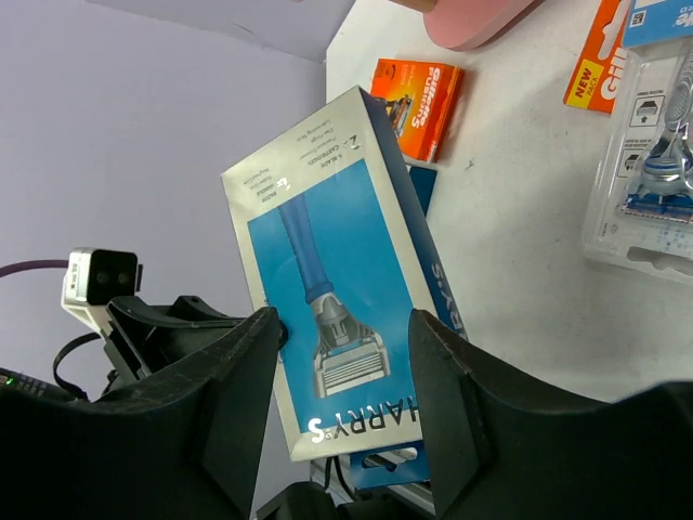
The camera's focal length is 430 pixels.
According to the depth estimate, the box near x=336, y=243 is 0.238 meters from the camera.
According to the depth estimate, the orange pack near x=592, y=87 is 0.272 meters from the camera.
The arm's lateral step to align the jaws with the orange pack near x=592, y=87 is 0.163 meters right.
